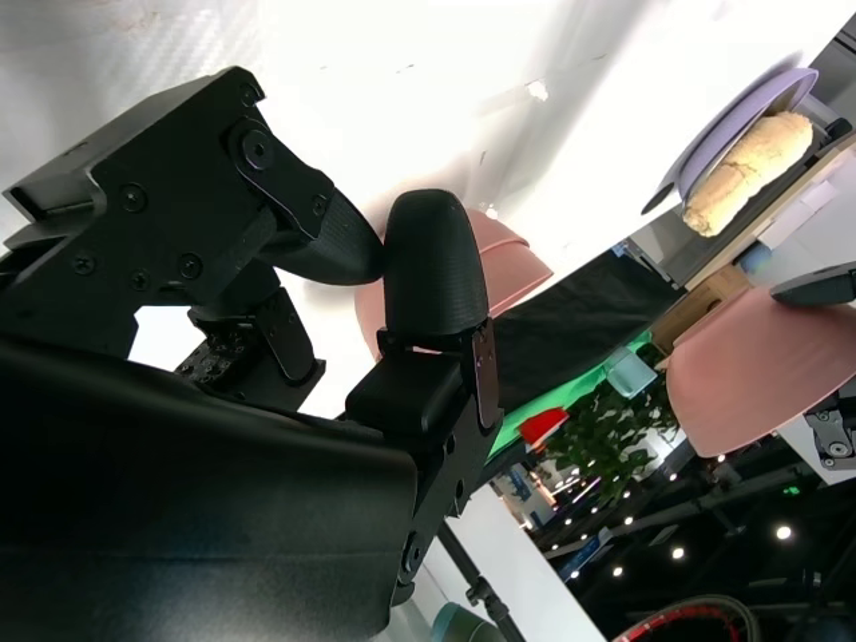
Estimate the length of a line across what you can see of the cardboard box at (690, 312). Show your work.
True size ≈ 40.0 cm
Opposite edges: (655, 343), (740, 271)
Apparent size = sqrt((740 - 655)^2 + (343 - 271)^2) = 111 px
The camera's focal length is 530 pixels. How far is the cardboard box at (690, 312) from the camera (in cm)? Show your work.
Distance = focal length * true size / apparent size = 530 * 40.0 / 111 = 191.0 cm
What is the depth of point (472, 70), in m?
0.258
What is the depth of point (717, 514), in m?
4.369
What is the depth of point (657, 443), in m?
3.850
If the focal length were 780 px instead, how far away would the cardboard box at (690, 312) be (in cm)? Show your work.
Distance = focal length * true size / apparent size = 780 * 40.0 / 111 = 281.1 cm
